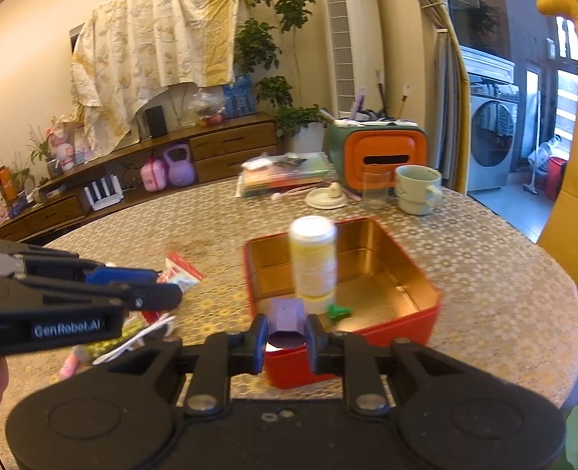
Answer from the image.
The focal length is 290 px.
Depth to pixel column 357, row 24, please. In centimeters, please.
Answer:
roughly 128.0 centimeters
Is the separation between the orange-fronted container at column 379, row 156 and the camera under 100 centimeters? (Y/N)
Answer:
Y
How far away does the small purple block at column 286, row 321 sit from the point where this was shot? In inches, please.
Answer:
roughly 5.3 inches
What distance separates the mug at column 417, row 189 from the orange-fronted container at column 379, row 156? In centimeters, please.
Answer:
roughly 10.9 centimeters
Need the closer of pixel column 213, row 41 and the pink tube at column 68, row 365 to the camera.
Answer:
the pink tube at column 68, row 365
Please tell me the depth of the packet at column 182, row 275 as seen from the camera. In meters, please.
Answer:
roughly 0.188 meters
